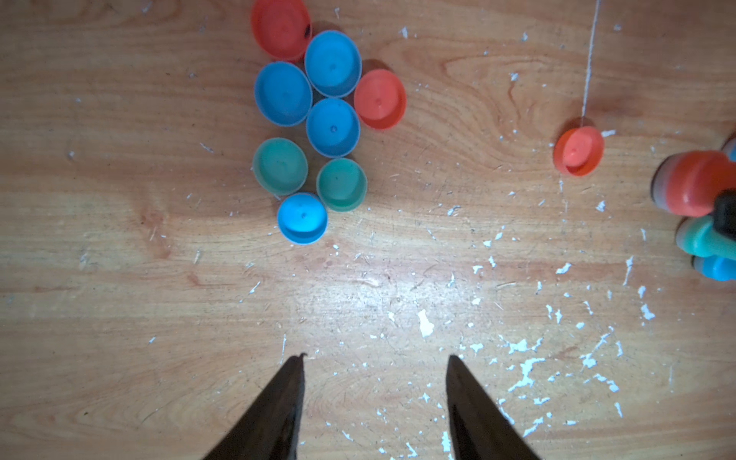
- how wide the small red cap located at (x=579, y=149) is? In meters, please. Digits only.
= 0.029
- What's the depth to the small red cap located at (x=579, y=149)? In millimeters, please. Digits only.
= 154
